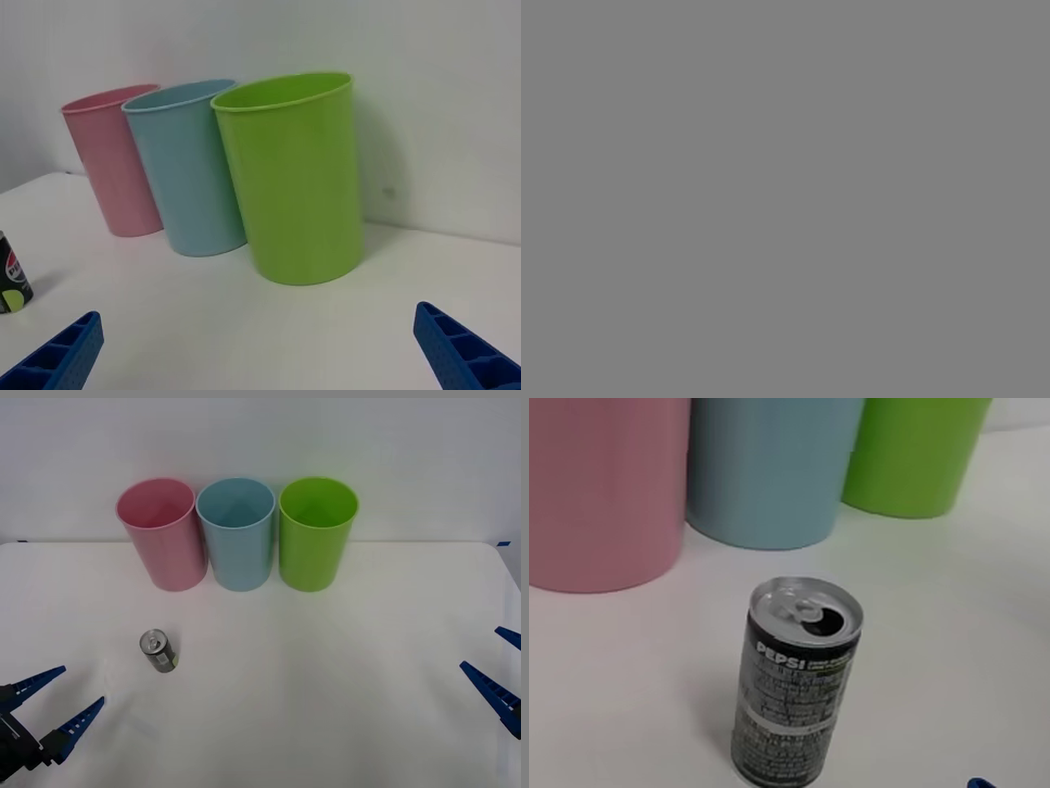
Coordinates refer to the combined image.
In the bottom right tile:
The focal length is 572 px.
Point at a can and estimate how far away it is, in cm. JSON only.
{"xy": [795, 686], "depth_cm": 25.2}
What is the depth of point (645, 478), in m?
0.388
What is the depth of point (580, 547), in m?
0.398
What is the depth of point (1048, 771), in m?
0.325
